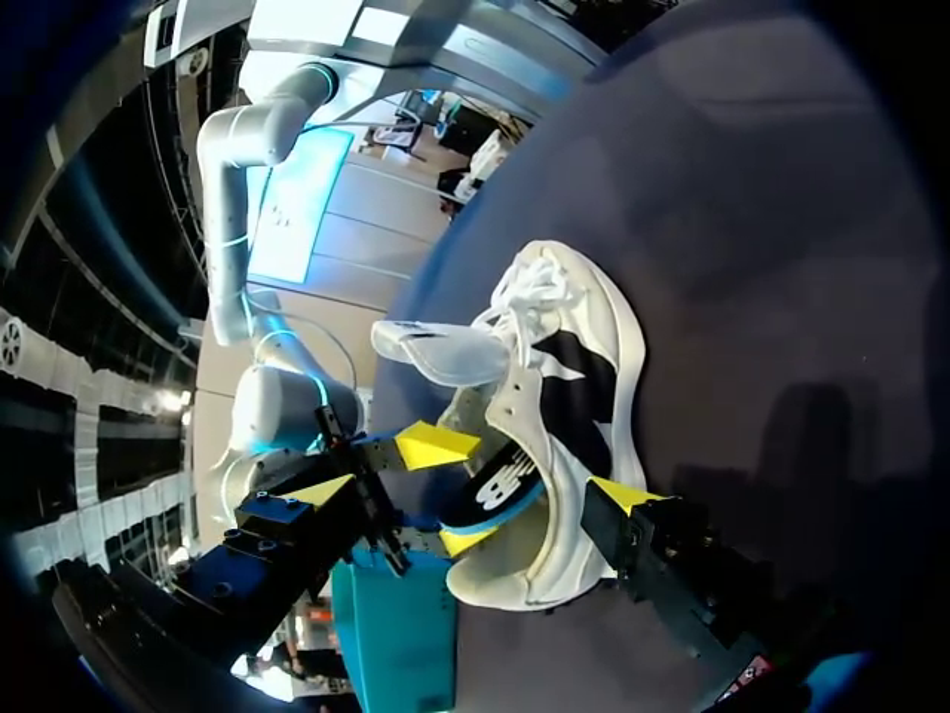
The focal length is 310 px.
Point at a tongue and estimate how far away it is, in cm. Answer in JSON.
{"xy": [438, 349], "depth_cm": 14.8}
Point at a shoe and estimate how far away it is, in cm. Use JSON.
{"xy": [572, 373], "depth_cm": 17.6}
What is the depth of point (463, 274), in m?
0.517
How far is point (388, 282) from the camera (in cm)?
228.8
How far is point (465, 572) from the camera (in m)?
0.150
